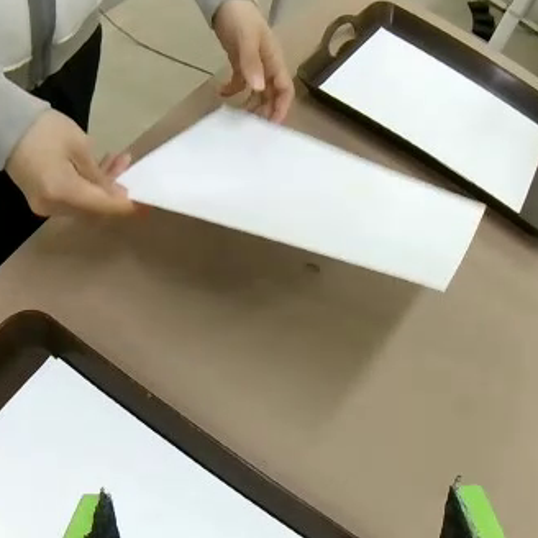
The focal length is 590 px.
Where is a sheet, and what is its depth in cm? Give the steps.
Position in the image: (255, 176)
Opposite edges: (160, 147), (472, 239)
Size in the image = sqrt((472 - 160)^2 + (239 - 147)^2) = 325 px
Physical size ≈ 30.7 cm
Depth = focal length * physical size / size in the image = 590 * 30.7 / 325 = 55.7 cm
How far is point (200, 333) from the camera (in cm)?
53.5
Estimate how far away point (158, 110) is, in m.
1.827
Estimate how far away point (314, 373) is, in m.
0.541
